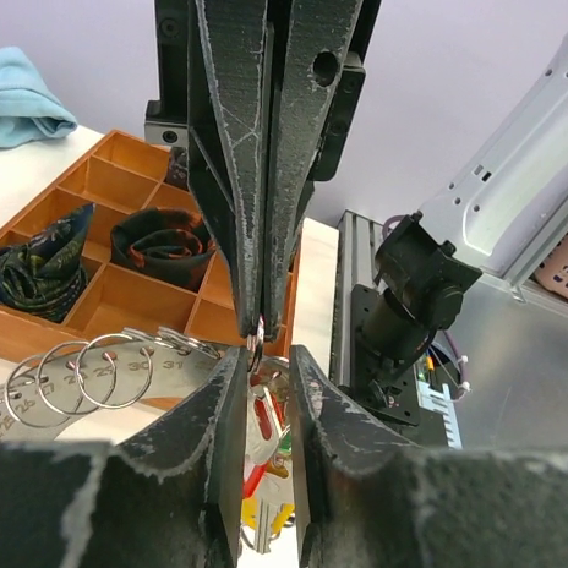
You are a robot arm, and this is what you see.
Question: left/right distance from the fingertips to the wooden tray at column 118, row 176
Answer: Left: 17 cm.

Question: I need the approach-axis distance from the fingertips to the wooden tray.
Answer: Approx. 36 cm.

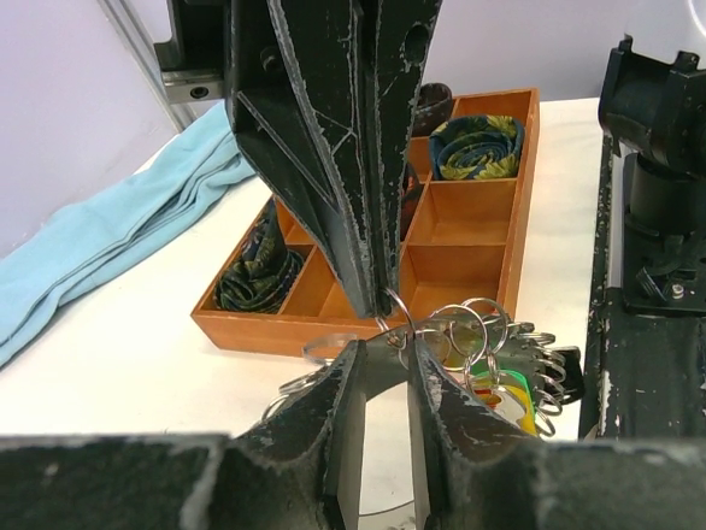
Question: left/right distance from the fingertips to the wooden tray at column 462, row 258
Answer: Right: 6 cm.

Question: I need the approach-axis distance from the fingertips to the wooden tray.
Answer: Approx. 18 cm.

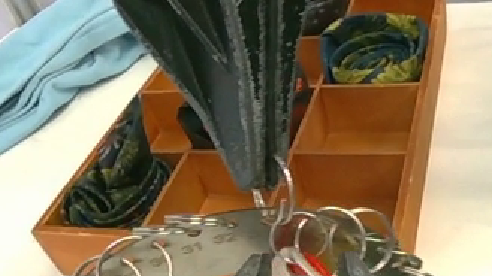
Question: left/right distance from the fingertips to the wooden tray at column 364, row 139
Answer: Right: 5 cm.

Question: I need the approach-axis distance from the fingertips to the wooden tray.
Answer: Approx. 26 cm.

